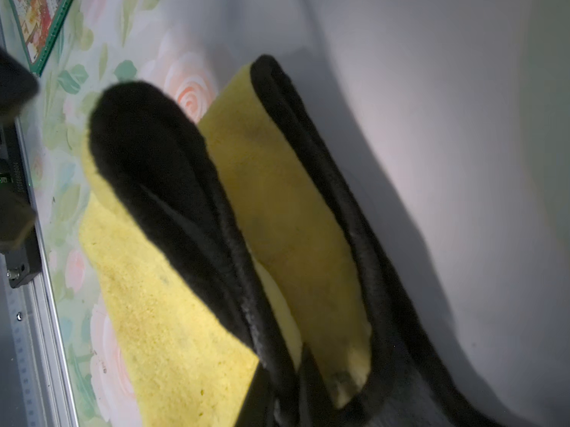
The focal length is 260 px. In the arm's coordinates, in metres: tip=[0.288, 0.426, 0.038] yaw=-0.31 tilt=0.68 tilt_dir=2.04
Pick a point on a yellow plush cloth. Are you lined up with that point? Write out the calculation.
Yellow plush cloth: at (191, 367)
Spot straight below the gripper: (306, 328)
Offset right in the picture ≈ -0.061 m
Offset up in the picture ≈ -0.028 m
Picture right, in the arm's axes = (cos(yaw), sin(yaw)) = (cos(-0.31), sin(-0.31)) = (0.952, -0.305)
Picture up, in the arm's axes = (-sin(yaw), cos(yaw)) = (0.305, 0.952)
Move = offset right × picture right + offset up × picture up = -0.061 × (0.952, -0.305) + (-0.028) × (0.305, 0.952) = (-0.067, -0.008) m
Target = tip + move = (0.288, 0.426) + (-0.067, -0.008) = (0.221, 0.418) m
Distance to move = √((-0.067)² + (-0.008)²) = 0.067 m
Lined up (within 0.02 m)? 0.067 ≥ 0.02, so no
